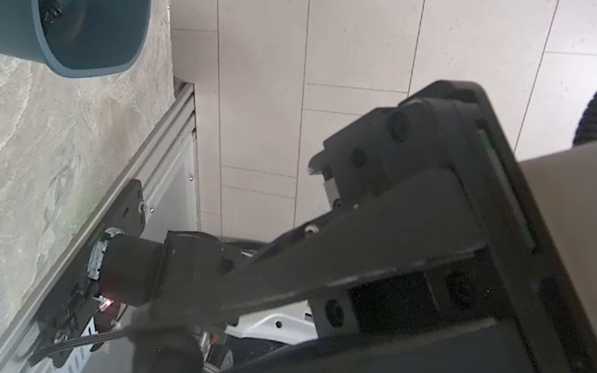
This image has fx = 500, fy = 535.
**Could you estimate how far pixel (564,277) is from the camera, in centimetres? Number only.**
14.1

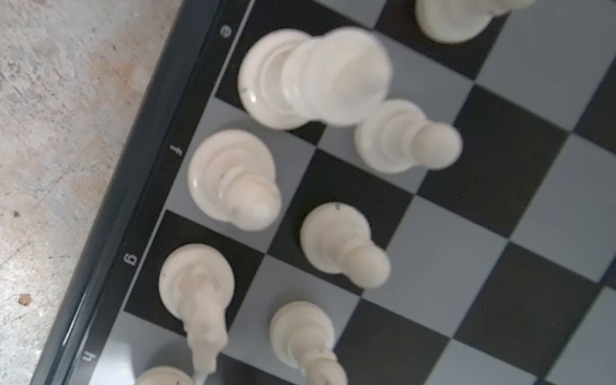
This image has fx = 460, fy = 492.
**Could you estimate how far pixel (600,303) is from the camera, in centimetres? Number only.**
15.0

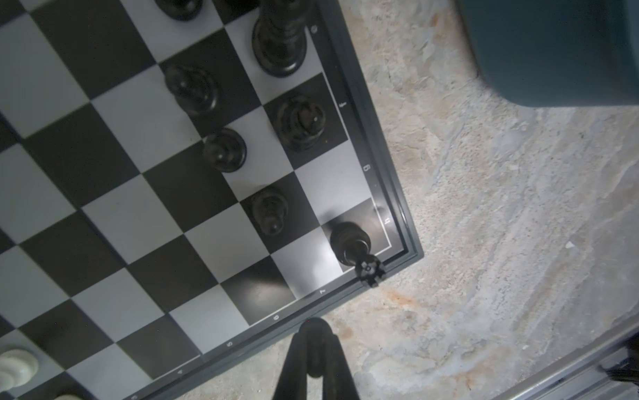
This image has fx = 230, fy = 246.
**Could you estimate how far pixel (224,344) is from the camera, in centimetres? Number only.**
11.5

